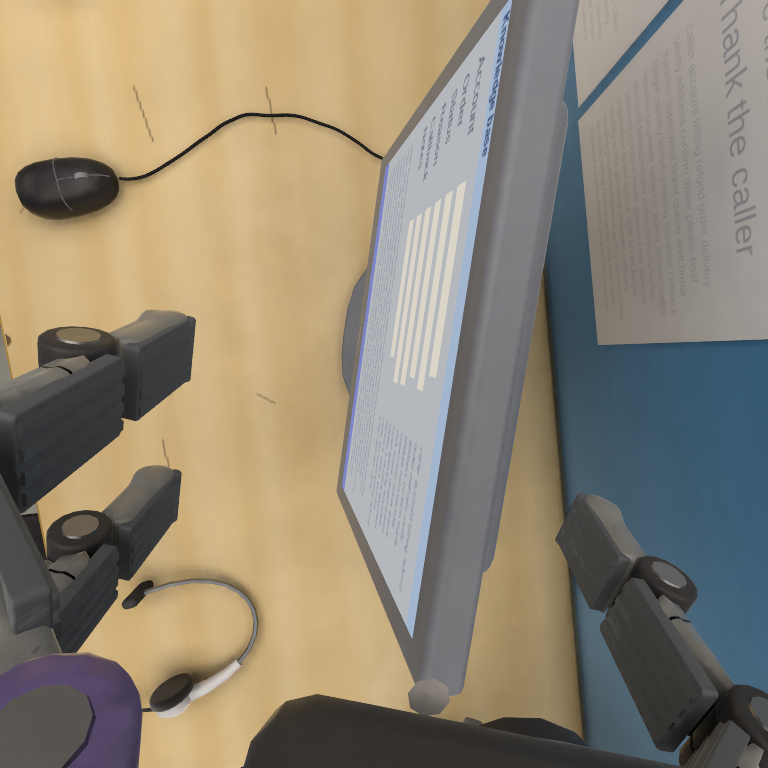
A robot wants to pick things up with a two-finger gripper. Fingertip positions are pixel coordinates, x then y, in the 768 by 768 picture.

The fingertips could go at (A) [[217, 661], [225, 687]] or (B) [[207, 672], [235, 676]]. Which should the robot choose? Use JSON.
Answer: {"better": "A", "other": "finger_hits_object"}

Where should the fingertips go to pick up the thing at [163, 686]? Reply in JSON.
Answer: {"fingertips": [[209, 666], [213, 695]]}

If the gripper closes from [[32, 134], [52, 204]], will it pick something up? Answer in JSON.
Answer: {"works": false, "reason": "finger_hits_object"}

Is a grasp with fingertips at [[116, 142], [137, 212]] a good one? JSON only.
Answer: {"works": false, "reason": "misses"}

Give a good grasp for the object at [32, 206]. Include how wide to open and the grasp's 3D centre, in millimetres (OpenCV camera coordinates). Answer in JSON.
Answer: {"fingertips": [[63, 154], [82, 224]], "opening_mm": 80, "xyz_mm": [-358, -224, 529]}

